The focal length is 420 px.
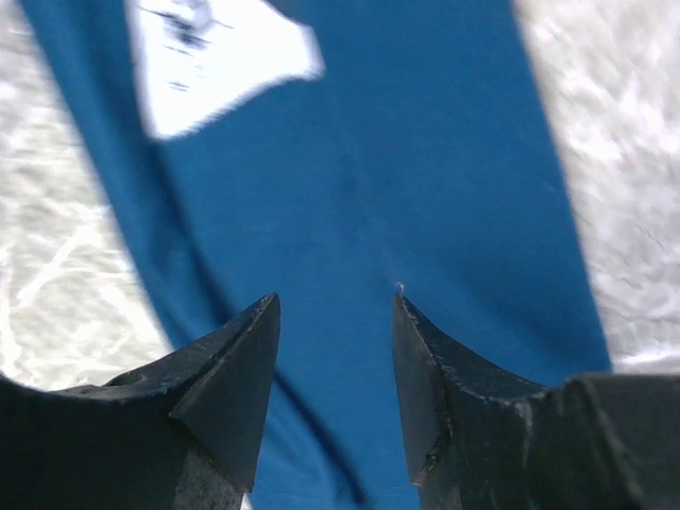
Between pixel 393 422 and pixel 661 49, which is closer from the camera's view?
pixel 661 49

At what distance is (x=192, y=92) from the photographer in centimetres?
22.1

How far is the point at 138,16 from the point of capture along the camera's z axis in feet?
0.714

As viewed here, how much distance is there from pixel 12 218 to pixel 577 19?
37.5cm

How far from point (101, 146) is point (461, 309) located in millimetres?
230

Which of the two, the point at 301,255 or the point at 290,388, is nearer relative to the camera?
the point at 301,255

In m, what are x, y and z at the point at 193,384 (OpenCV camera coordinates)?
(-0.027, 0.023, 0.073)

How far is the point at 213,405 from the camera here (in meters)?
0.080

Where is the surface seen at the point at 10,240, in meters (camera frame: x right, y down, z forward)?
(-0.260, -0.009, 0.317)

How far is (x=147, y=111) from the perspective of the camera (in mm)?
234

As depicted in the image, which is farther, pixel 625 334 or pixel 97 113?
pixel 97 113

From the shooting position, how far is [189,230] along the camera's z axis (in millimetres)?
248

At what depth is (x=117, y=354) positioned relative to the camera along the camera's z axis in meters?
0.315

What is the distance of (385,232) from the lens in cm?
20.3

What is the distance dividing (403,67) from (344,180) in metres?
0.057

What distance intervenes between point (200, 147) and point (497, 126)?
0.154m

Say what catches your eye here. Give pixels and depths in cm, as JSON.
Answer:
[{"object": "t-shirt", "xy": [425, 159], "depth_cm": 18.6}]

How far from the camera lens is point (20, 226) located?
12.11 inches
